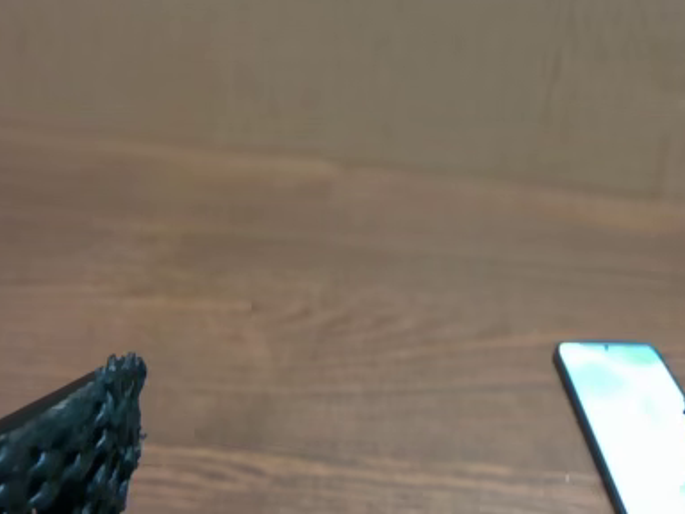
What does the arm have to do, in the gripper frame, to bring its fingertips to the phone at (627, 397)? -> Right 128 mm / down 202 mm / forward 200 mm
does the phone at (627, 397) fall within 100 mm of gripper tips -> No
